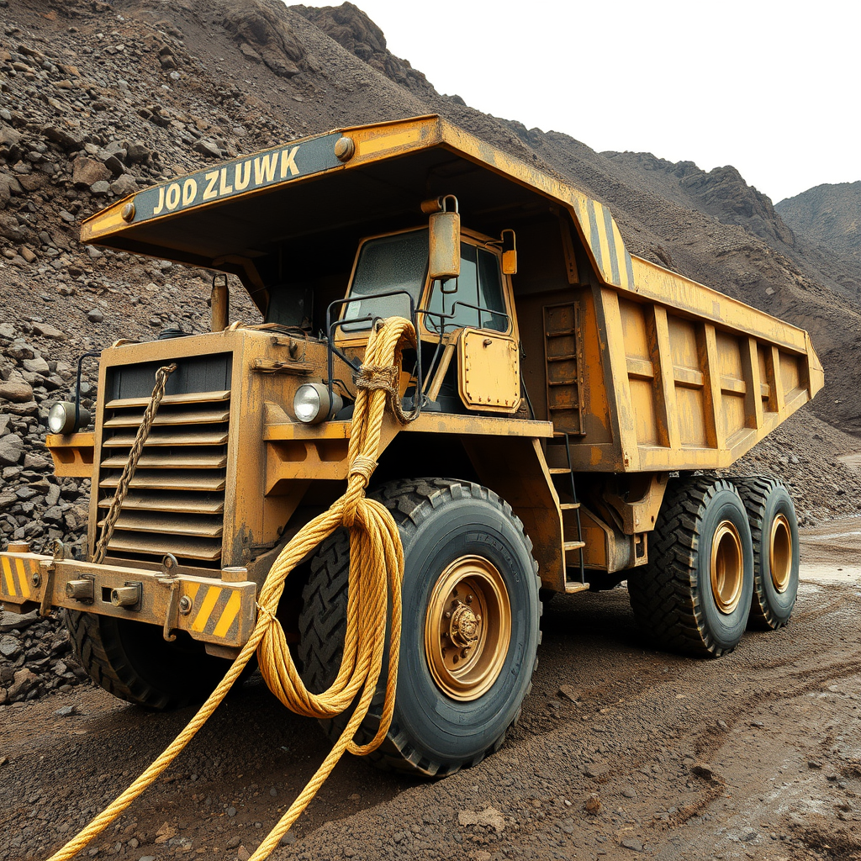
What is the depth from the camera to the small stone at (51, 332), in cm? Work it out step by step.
Edge pixels: (32, 327), (65, 336)
Physical size across the line of sight ≈ 38.8 cm
Size in pixels = √((65 − 32)² + (336 − 327)²) = 34 px
Focal length ≈ 740 px
Distance from the camera = focal length × physical size ÷ size in pixels = 740 × 38.8 ÷ 34 = 844.5 cm
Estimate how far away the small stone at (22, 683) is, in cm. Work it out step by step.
Edge pixels: (8, 701), (38, 676)
Physical size across the line of sight ≈ 24.3 cm
Size in pixels = √((38 − 8)² + (701 − 676)²) = 39 px
Distance from the camera = focal length × physical size ÷ size in pixels = 740 × 24.3 ÷ 39 = 461.1 cm
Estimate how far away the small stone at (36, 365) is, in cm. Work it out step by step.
Edge pixels: (22, 361), (49, 368)
Physical size across the line of sight ≈ 27.5 cm
Size in pixels = √((49 − 22)² + (368 − 361)²) = 28 px
Distance from the camera = focal length × physical size ÷ size in pixels = 740 × 27.5 ÷ 28 = 726.8 cm
